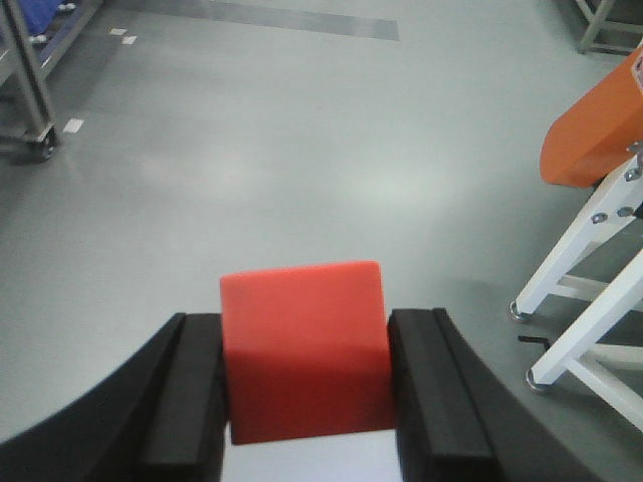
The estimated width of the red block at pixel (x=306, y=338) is 3.7cm.
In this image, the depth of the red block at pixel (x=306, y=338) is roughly 11.1cm.
